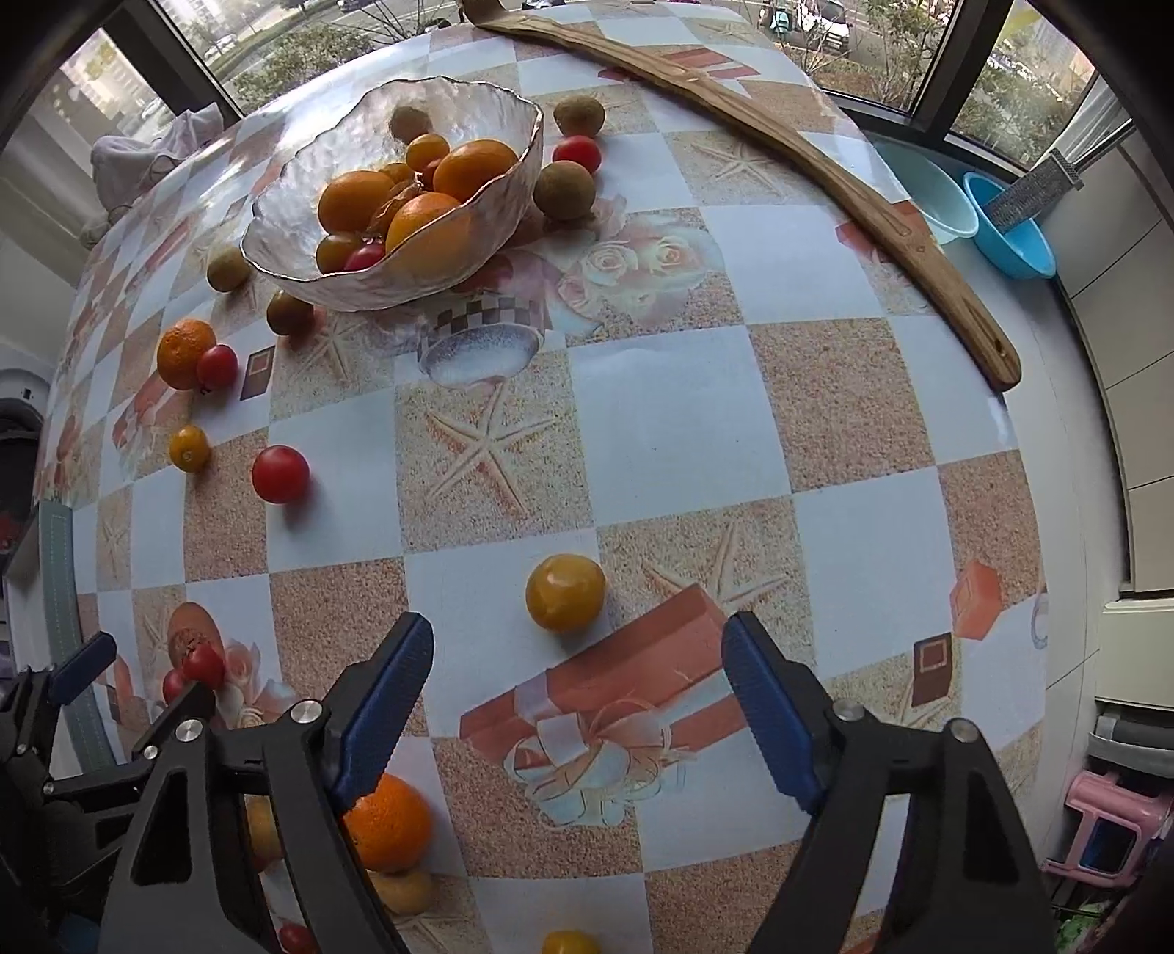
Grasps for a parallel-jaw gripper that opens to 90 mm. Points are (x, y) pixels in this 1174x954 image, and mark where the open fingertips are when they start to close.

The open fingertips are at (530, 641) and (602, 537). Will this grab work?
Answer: Yes

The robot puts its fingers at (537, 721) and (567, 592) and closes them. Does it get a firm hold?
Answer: No

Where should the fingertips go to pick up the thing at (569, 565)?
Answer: [[544, 524], [593, 659]]

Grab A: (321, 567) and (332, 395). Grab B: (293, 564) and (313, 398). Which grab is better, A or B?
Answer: B

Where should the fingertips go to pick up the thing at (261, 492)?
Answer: [[277, 533], [308, 425]]

